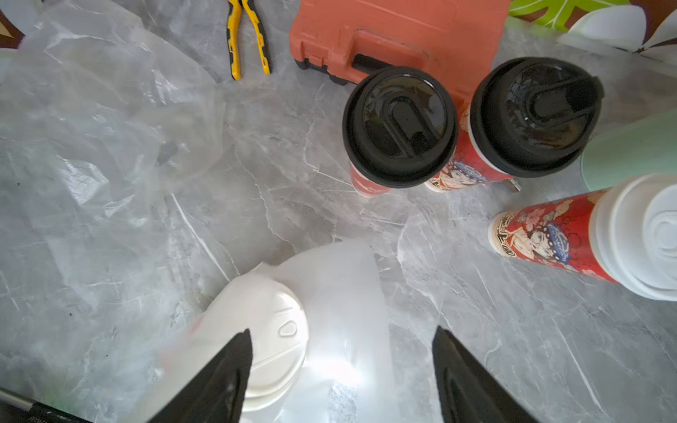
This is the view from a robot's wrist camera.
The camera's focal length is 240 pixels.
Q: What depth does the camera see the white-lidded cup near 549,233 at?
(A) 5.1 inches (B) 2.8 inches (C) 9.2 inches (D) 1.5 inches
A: (C) 9.2 inches
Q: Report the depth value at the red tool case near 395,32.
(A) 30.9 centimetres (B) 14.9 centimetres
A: (A) 30.9 centimetres
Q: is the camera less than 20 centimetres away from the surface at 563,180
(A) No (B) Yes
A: (A) No
